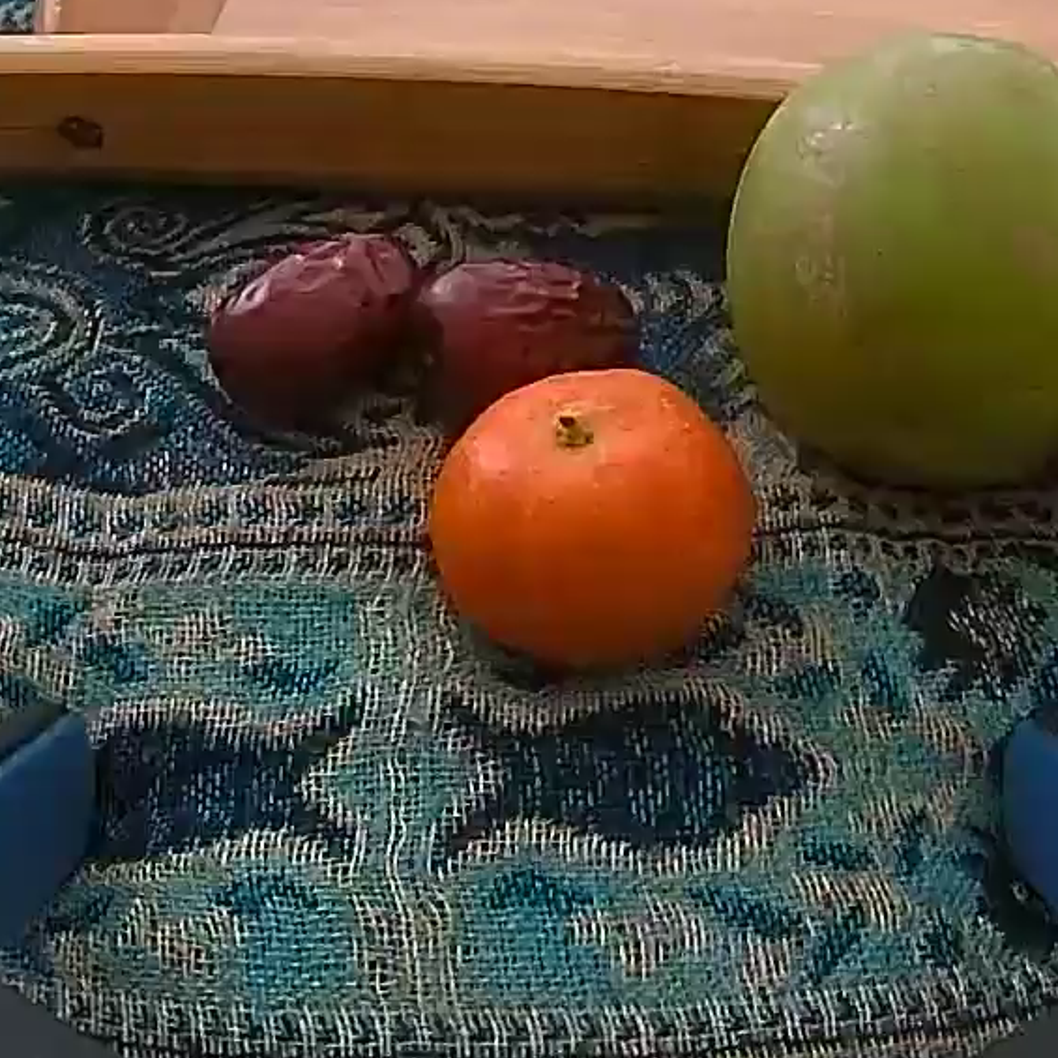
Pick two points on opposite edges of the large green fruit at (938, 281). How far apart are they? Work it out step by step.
Actual size ≈ 5.6 cm
Edge pixels: (908, 481), (977, 37)
Size in the image = √((977 − 908)² + (481 − 37)²) = 449 px
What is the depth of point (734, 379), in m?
0.19
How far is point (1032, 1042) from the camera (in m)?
0.07
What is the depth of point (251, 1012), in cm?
12.4
